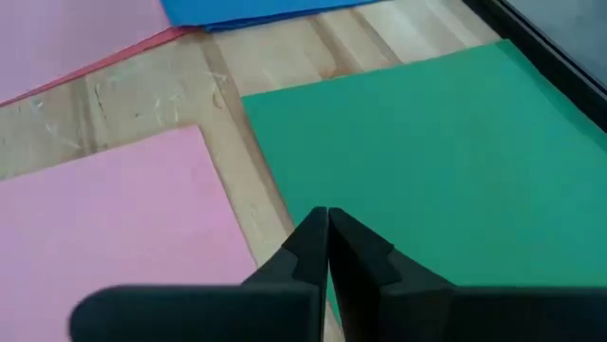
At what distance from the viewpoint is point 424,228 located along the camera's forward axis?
0.713 ft

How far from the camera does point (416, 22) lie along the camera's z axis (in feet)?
1.106

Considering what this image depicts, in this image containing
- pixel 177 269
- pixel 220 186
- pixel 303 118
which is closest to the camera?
pixel 177 269

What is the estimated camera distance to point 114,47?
0.856 ft

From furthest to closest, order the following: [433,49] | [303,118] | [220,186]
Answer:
[433,49]
[303,118]
[220,186]

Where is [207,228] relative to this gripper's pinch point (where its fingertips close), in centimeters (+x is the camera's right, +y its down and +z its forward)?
(-7.2, 1.8, 8.7)

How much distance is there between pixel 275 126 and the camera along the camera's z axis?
24.2 cm

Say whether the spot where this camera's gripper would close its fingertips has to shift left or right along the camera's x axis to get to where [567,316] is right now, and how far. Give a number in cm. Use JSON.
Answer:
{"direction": "right", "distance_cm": 2.1}

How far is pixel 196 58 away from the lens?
0.267 meters

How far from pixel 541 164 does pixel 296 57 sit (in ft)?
0.759

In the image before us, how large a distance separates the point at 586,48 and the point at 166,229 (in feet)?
1.430

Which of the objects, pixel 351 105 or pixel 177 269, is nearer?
pixel 177 269

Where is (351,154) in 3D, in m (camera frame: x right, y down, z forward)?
(0.036, -0.013, 0.239)

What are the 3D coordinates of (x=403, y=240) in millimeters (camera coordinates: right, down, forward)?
(68, 47, 211)

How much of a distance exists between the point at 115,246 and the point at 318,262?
0.166 meters

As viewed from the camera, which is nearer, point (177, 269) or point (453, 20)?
point (177, 269)

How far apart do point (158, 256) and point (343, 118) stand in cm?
16.8

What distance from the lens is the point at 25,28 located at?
257 mm

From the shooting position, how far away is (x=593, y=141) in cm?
28.3

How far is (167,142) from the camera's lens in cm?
22.2

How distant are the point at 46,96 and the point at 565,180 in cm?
41.5

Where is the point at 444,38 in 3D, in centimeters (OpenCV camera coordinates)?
(15.0, -14.2, 33.0)

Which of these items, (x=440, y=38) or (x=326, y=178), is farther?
(x=440, y=38)

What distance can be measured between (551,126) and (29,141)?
42.3 cm

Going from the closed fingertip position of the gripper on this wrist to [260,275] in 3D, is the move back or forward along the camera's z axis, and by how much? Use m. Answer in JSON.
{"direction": "back", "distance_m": 0.047}

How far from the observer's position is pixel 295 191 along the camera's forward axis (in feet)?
0.712

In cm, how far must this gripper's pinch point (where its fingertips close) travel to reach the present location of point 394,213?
12.3
